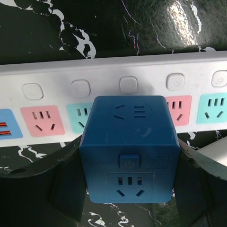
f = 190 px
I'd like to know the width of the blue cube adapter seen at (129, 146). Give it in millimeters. Close to 58 millimeters.
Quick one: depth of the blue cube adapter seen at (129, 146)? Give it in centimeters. I'd estimate 10.5 centimeters.
